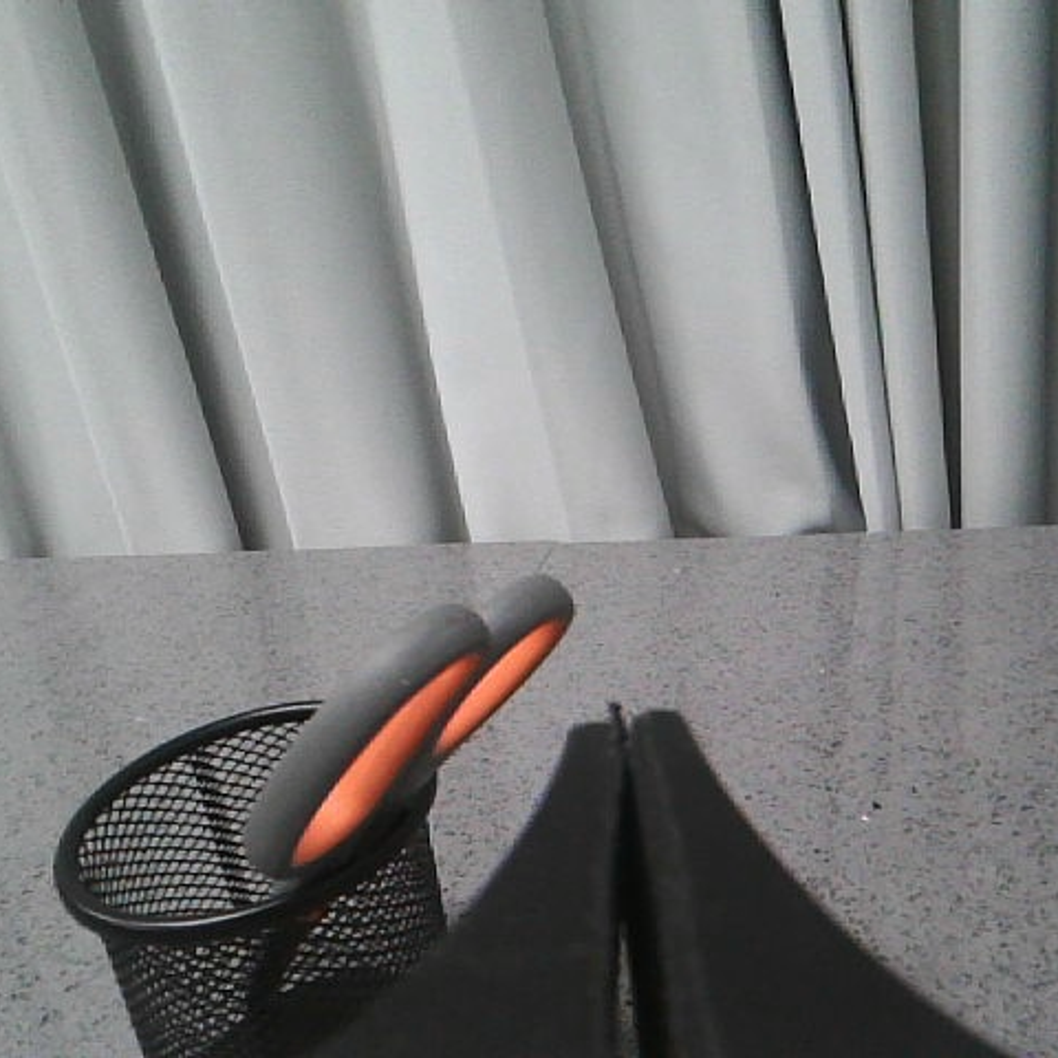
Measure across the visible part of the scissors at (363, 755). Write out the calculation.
True size ~ 7.8 cm
Edge pixels: (257, 867), (535, 575)
Apparent size = sqrt((535 - 257)**2 + (867 - 575)**2) = 403 px
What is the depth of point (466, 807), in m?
0.415
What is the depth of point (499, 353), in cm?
63.4
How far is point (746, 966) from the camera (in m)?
0.069
